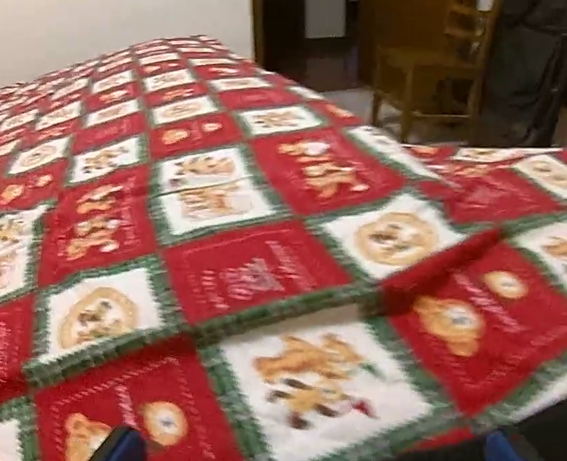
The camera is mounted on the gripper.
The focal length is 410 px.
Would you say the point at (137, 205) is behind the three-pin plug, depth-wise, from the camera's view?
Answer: not found
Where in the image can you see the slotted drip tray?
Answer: not in this picture
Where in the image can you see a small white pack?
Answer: small white pack not found
